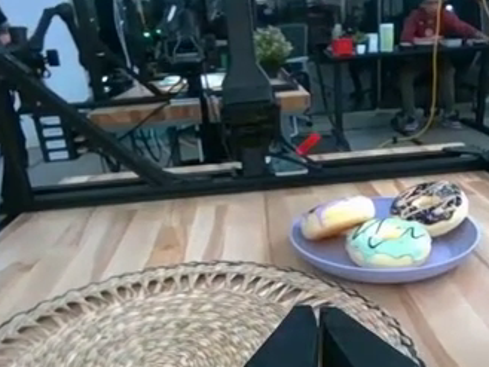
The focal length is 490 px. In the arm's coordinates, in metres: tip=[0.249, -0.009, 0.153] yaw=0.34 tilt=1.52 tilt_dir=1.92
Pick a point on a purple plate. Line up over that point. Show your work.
Purple plate: at (326, 265)
Spot straight below the gripper: below the picture
Error right in the picture ~ 0.016 m
Error up in the picture ~ 0.328 m
Picture right, in the arm's axes = (cos(yaw), sin(yaw)) = (cos(0.34), sin(0.34)) = (0.943, 0.333)
Picture up, in the arm's axes = (-sin(yaw), cos(yaw)) = (-0.333, 0.943)
Move = error right * picture right + error up * picture up = 0.016 * (0.943, 0.333) + 0.328 * (-0.333, 0.943) = (-0.094, 0.315) m
Target = tip + move = (0.249, -0.009) + (-0.094, 0.315) = (0.155, 0.306) m
Length of the move = sqrt((-0.094)**2 + 0.315**2) = 0.329 m
Lined up to begin with (within 0.02 m)? 0.329 >= 0.02, so no
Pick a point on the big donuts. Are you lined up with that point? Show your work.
Big donuts: at (388, 242)
Spot straight below the gripper: below the picture
Error right in the picture ~ 0.078 m
Error up in the picture ~ 0.338 m
Picture right, in the arm's axes = (cos(yaw), sin(yaw)) = (cos(0.34), sin(0.34)) = (0.943, 0.333)
Picture up, in the arm's axes = (-sin(yaw), cos(yaw)) = (-0.333, 0.943)
Move = error right * picture right + error up * picture up = 0.078 * (0.943, 0.333) + 0.338 * (-0.333, 0.943) = (-0.039, 0.345) m
Target = tip + move = (0.249, -0.009) + (-0.039, 0.345) = (0.210, 0.336) m
Length of the move = sqrt((-0.039)**2 + 0.345**2) = 0.347 m
Lined up (within 0.02 m)? 0.347 >= 0.02, so no
